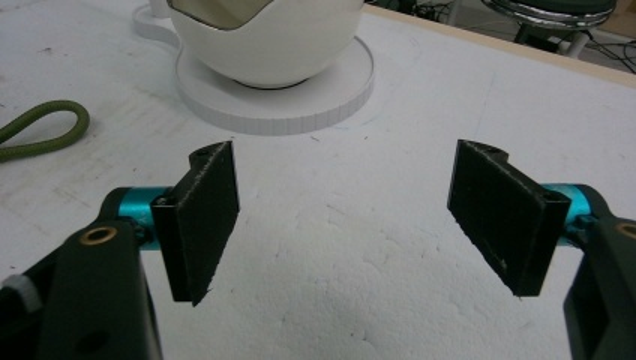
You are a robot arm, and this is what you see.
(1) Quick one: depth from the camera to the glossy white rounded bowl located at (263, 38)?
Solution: approx. 7.4 in
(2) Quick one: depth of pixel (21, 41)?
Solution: approx. 12.0 in
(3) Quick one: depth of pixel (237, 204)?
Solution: approx. 4.5 in
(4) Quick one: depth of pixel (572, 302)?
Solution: approx. 2.8 in
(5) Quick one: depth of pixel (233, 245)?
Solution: approx. 6.9 in
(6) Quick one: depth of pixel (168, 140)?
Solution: approx. 8.8 in
